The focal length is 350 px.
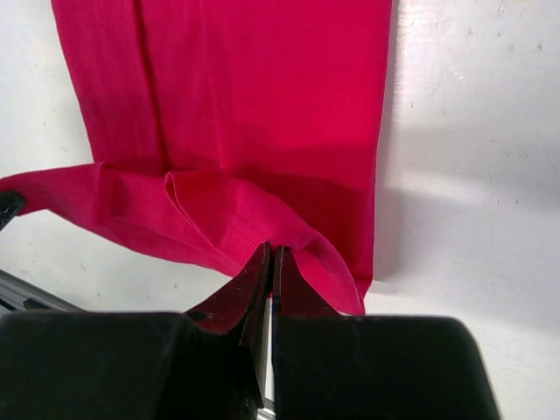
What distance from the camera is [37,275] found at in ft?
1.695

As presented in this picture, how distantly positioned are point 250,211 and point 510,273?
0.145 m

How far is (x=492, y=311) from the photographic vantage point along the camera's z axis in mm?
199

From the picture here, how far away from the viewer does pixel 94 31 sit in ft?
0.815

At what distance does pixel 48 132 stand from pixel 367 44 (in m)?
0.332

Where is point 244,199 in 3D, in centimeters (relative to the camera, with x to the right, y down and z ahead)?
(-2.3, -0.5, 18.9)

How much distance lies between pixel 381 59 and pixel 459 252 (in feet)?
0.373

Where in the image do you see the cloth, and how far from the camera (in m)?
(263, 95), 0.206 m

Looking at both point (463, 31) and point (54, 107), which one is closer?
point (463, 31)

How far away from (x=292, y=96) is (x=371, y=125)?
0.048 metres

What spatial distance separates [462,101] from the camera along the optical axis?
0.537 feet

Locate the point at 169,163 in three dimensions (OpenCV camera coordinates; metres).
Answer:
(-0.093, -0.036, 0.272)

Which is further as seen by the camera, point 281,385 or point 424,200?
point 424,200

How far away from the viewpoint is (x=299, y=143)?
20.8cm

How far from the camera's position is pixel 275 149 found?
0.714ft

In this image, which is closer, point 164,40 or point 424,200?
point 424,200

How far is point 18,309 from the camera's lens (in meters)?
0.587

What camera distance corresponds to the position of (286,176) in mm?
223
